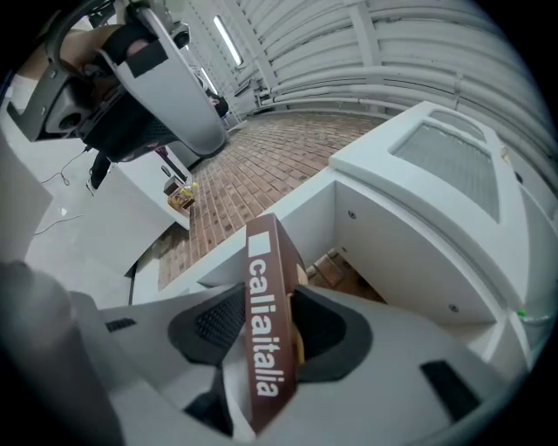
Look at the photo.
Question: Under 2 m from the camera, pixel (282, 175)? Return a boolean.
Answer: True

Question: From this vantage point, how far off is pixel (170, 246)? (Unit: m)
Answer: 0.805 m.

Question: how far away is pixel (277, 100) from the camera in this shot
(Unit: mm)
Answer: 1782 mm.

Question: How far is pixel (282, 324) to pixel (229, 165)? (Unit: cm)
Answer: 137.5 cm.

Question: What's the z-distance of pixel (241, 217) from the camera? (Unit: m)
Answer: 0.673 m.

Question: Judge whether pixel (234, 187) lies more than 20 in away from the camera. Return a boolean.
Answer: True

